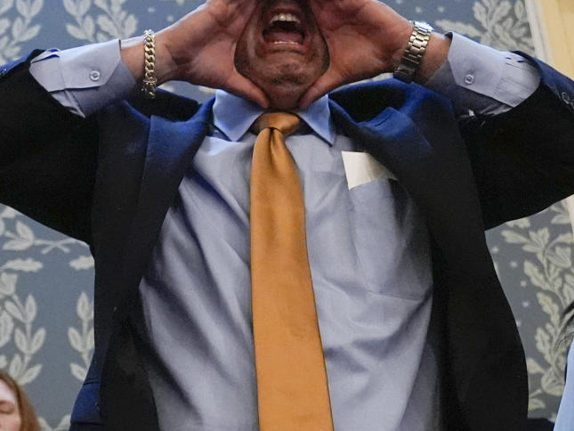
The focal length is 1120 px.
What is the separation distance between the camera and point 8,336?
276cm

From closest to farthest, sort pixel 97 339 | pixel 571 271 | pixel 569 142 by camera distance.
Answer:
pixel 97 339 → pixel 569 142 → pixel 571 271

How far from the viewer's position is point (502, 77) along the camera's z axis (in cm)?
128

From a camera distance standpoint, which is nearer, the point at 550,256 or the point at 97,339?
the point at 97,339

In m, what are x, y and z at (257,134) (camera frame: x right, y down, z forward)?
(-0.03, -0.09, 1.31)

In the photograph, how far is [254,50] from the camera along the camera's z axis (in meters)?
1.34

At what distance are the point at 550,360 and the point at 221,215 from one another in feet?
5.91

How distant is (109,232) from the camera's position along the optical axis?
45.1 inches

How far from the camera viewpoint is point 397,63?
4.29ft

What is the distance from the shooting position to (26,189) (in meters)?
1.26

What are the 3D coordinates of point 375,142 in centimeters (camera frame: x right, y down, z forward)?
(10, -8, 125)

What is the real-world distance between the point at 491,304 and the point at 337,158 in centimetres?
25

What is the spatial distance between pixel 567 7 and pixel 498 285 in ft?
7.47

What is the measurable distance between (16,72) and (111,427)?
41cm

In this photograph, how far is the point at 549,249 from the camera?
2.93 metres

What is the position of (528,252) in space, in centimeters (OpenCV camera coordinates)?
(63, 10, 293)

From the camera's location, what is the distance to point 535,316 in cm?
287

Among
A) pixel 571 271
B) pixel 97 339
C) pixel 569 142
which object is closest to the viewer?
pixel 97 339

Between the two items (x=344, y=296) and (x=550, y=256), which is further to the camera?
(x=550, y=256)

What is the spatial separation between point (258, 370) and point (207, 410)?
0.21ft

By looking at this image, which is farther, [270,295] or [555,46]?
[555,46]

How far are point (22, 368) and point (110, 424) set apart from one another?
1.74 metres

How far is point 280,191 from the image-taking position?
1209mm
